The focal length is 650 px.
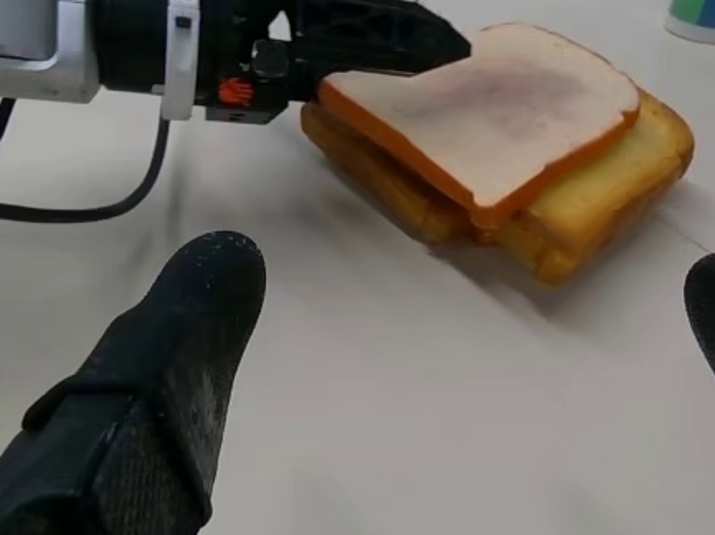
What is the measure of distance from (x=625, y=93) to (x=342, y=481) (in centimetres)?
22.2

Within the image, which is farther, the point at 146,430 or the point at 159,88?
the point at 159,88

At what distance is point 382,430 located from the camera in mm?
231

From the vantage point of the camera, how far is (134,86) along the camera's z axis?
0.811ft

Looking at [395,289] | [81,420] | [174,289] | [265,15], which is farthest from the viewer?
[395,289]

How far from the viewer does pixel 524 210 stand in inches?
10.10

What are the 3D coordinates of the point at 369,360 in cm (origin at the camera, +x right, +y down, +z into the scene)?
(0.5, 3.6, 25.5)

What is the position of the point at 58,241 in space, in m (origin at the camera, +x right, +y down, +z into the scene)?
(-0.130, -0.011, 0.294)

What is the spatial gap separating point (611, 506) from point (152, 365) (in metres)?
0.186

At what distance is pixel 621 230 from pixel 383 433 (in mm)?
144

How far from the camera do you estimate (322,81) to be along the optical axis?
28.9cm

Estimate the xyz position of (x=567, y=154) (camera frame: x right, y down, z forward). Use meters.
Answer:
(0.088, -0.047, 0.267)

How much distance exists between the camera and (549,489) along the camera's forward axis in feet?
0.701

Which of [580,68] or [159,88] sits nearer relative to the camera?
[159,88]

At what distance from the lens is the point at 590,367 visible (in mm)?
253

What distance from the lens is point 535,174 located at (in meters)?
0.256

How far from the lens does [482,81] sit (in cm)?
30.5

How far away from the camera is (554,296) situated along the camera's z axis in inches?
11.10

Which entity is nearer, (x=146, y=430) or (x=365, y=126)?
(x=146, y=430)

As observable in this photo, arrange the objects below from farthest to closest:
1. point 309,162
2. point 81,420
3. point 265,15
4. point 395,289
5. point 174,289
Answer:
point 309,162, point 395,289, point 265,15, point 174,289, point 81,420

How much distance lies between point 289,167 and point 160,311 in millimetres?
269

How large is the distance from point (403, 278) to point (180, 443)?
21.8 cm

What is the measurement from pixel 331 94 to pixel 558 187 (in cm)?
10.8
